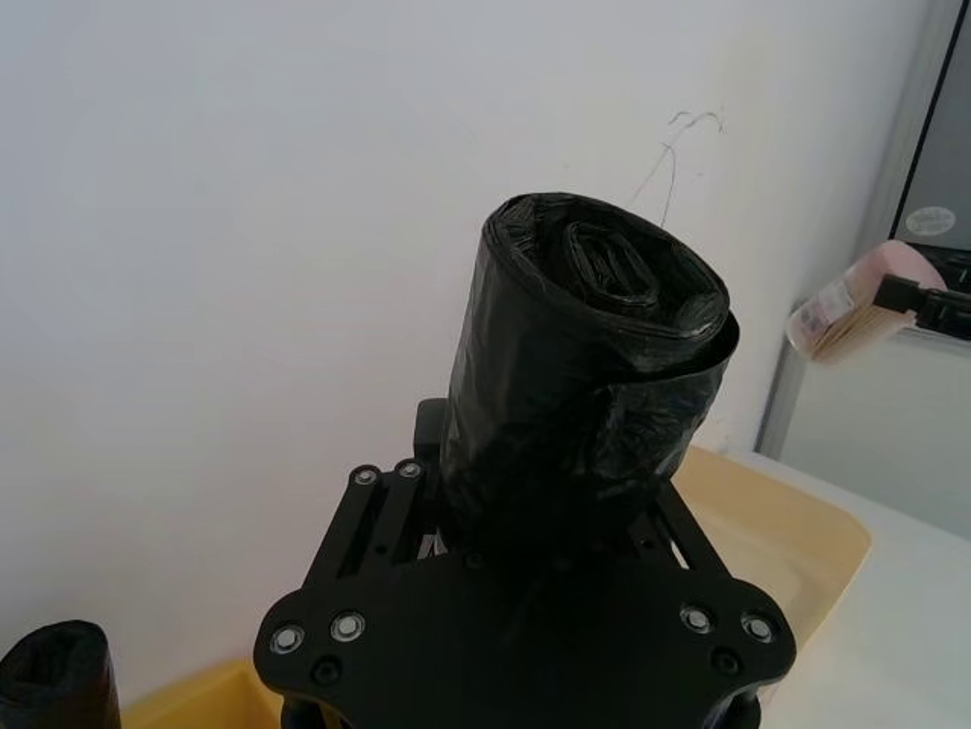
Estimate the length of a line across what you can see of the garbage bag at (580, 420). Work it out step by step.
Real size ≈ 7.2 cm
Opposite edges: (553, 549), (625, 212)
Apparent size = √((625 - 553)² + (549 - 212)²) = 345 px
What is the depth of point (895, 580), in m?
0.76
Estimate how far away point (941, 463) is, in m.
0.87
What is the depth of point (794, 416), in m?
1.00
